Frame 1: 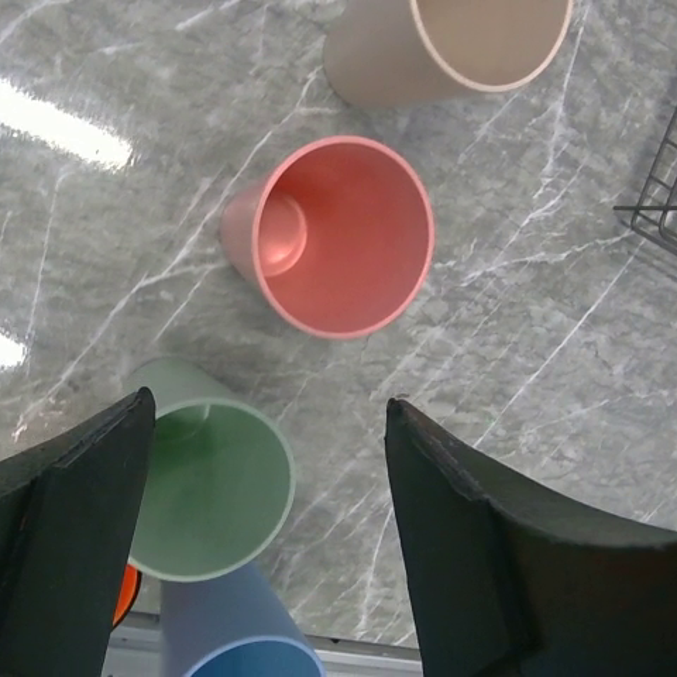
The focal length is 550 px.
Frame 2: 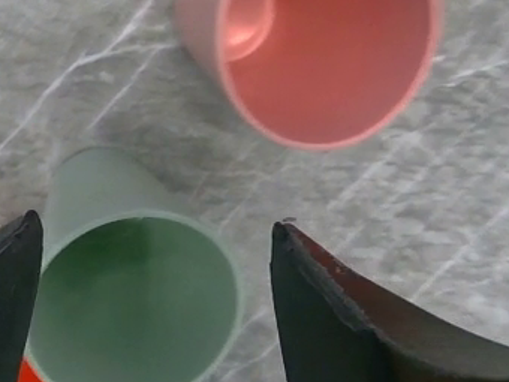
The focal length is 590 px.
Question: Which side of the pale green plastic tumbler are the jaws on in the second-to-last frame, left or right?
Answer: right

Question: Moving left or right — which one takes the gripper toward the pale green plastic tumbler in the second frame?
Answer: left

